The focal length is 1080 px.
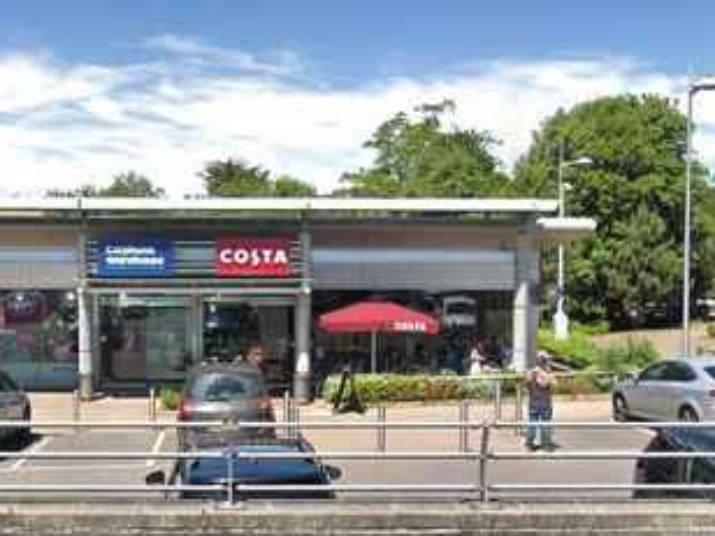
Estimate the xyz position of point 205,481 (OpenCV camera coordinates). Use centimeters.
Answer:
(-145, 203, 1003)

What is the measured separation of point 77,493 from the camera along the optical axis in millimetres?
8046

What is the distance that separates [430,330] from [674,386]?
9068 millimetres

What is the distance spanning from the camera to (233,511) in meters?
8.12

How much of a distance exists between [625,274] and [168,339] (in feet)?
116

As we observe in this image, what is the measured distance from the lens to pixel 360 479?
1426 centimetres

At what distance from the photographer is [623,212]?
200ft

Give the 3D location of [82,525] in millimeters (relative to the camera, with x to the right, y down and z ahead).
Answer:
(-2069, 1933, 7814)

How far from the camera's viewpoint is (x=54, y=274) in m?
29.2

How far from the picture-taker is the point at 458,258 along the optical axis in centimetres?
3057

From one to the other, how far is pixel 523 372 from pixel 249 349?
24.4 ft

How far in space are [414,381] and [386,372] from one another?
2413 millimetres

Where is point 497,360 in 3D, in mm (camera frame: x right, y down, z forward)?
(3916, 2648, 30732)

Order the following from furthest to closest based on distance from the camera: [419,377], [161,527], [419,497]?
1. [419,377]
2. [419,497]
3. [161,527]

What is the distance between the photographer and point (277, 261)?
94.9 ft

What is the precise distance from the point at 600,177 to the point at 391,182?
1986cm

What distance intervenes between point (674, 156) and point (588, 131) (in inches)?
196

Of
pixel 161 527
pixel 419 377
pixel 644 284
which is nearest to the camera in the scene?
pixel 161 527

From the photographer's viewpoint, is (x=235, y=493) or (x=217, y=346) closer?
(x=235, y=493)

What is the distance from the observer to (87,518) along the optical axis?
25.7 feet

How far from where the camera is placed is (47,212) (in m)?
28.4

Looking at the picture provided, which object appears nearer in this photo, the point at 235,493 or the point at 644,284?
the point at 235,493

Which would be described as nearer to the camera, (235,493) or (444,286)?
(235,493)
